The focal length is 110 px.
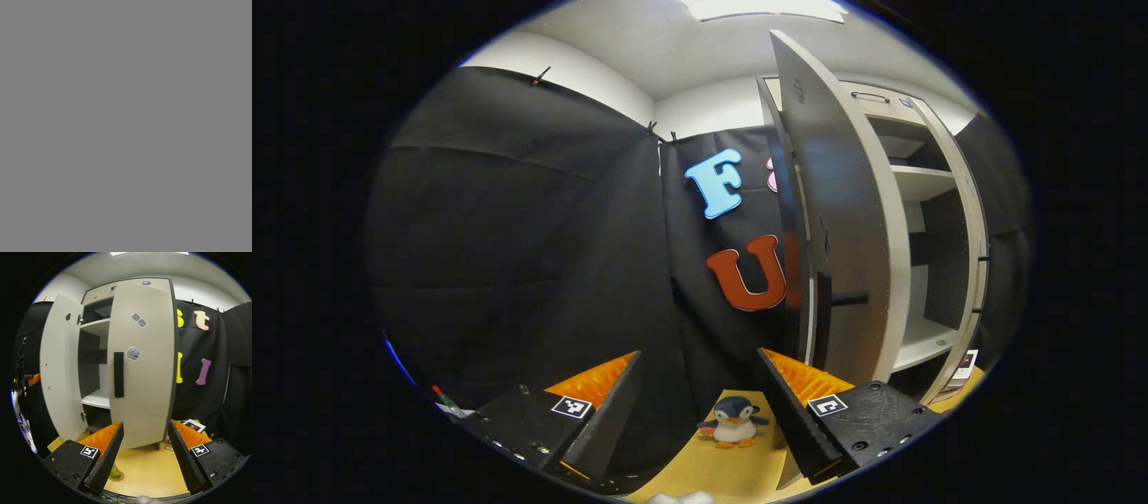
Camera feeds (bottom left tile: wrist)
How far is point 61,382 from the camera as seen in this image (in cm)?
46.8

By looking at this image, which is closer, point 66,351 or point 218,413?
point 66,351

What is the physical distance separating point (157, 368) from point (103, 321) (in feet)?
1.225

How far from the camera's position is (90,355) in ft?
2.230

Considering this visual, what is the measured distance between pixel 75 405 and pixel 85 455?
22.84 inches

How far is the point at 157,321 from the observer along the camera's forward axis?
34.9 cm

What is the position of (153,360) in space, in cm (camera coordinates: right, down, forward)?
(10.0, -7.3, 37.6)

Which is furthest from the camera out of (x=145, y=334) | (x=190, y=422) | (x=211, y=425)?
(x=211, y=425)

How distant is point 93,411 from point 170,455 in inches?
24.71

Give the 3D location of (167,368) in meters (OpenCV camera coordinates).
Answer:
(0.156, -0.046, 0.385)

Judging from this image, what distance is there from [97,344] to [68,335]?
30.6 centimetres

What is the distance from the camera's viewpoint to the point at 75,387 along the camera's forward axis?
1.834 feet

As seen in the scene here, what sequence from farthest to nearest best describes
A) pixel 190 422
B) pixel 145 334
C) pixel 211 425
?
pixel 211 425, pixel 190 422, pixel 145 334

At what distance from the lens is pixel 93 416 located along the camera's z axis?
0.710m

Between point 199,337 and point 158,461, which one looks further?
point 199,337

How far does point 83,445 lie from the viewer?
70 mm

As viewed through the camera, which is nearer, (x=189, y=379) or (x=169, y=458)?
(x=169, y=458)

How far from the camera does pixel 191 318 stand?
2.375ft

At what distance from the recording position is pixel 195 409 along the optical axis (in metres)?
0.888

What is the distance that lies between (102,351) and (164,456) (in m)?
0.923

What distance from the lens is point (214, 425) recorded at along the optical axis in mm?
797

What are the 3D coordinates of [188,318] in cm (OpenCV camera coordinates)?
(58.0, -70.4, 73.4)

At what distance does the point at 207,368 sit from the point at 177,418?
2.219ft
